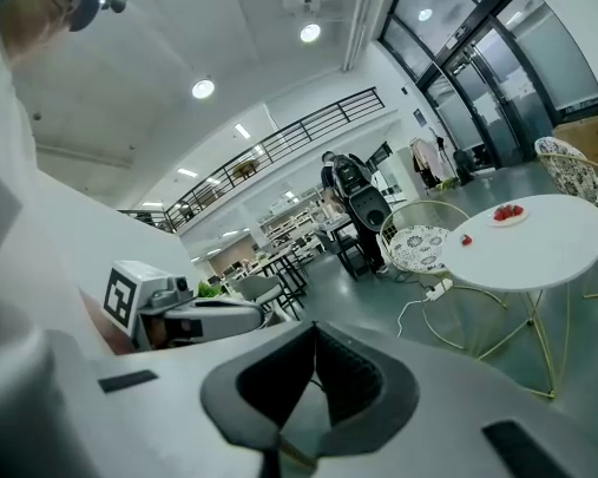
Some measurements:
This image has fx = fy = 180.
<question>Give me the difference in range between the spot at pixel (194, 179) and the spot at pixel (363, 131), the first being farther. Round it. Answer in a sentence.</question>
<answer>The spot at pixel (194, 179) sits deeper in the scene than the spot at pixel (363, 131), by 90 cm.</answer>
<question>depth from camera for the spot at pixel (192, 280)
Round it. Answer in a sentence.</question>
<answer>The spot at pixel (192, 280) is at a depth of 331 cm.</answer>
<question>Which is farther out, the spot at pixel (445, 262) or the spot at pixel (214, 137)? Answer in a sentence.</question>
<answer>Of the spot at pixel (445, 262) and the spot at pixel (214, 137), the one with the larger depth is the spot at pixel (214, 137).</answer>
